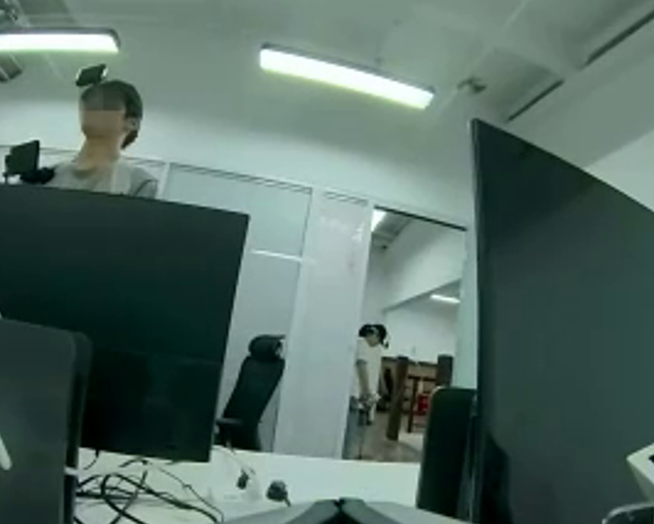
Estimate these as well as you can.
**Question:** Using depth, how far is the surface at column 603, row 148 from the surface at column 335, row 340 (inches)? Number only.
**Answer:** 97.3

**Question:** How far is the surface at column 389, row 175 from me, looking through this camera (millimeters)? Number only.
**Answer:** 3199

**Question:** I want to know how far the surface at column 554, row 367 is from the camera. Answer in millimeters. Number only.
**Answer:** 223

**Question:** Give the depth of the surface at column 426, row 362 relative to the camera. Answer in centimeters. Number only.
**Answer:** 501.4

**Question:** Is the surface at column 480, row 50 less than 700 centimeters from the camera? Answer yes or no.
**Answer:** yes

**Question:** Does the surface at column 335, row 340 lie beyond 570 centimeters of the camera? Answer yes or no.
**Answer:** no

